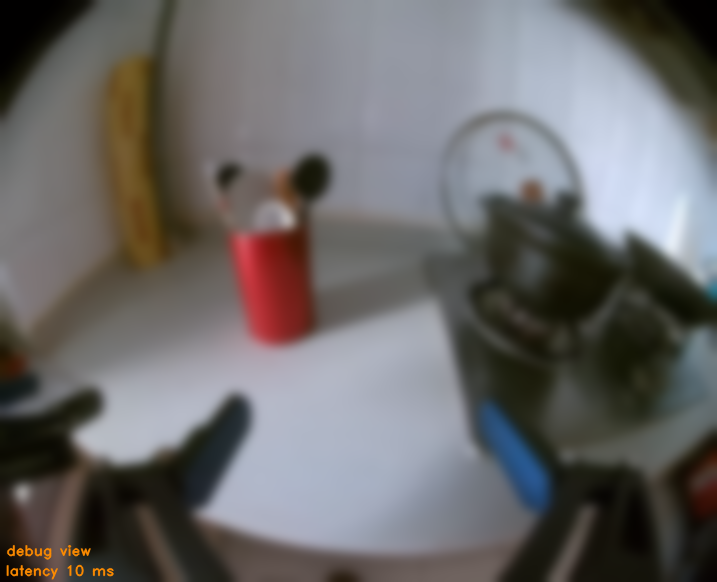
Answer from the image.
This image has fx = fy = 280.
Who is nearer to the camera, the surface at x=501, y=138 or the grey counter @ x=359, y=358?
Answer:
The grey counter @ x=359, y=358.
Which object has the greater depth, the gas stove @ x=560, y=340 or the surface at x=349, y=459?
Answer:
The gas stove @ x=560, y=340.
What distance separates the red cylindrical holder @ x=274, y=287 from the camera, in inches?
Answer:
Approx. 9.2 inches.
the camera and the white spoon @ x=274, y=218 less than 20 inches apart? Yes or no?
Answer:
Yes.
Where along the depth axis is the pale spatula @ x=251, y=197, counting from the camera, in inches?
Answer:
Approx. 8.7 inches.
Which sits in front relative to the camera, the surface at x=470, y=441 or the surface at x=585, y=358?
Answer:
The surface at x=470, y=441.
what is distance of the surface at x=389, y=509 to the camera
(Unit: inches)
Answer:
Approx. 6.1 inches.
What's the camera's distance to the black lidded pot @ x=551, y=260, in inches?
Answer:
Approx. 8.3 inches.
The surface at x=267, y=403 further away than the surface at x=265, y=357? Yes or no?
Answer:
No.
